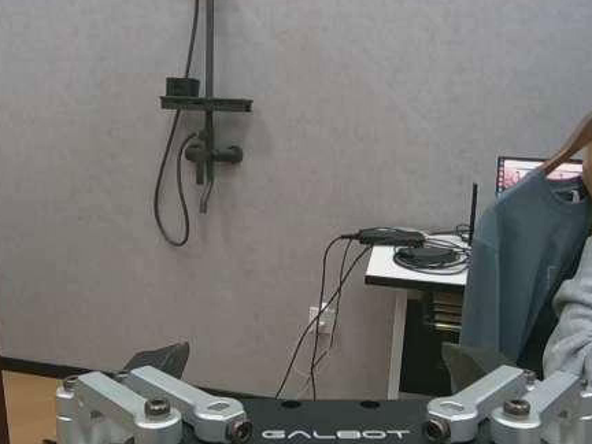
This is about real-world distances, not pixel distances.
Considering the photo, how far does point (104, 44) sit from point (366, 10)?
0.892 metres

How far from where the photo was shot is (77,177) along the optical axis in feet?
6.447

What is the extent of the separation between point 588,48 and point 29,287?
2.120m

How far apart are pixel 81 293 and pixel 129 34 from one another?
38.83 inches

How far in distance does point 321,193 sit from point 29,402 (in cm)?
135.6

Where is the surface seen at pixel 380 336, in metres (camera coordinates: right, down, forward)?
(0.289, 0.393, 1.836)

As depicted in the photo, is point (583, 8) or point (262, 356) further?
point (262, 356)

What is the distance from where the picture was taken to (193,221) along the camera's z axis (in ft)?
6.252

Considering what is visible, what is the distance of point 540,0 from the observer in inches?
60.50

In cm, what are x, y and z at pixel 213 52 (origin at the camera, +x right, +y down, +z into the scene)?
(-27.2, -55.7, 176.8)

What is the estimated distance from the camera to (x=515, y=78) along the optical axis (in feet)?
5.230

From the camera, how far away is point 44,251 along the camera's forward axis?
2062mm

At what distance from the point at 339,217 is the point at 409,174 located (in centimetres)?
26.6

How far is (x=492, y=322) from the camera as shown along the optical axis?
78.1 centimetres

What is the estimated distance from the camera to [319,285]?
1860 millimetres

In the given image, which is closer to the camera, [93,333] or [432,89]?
[432,89]

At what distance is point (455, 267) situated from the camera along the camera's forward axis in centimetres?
132.2

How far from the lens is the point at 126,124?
187.9 cm

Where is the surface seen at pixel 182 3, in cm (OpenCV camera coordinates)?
(-36.8, -71.4, 175.2)

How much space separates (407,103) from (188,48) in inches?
29.13
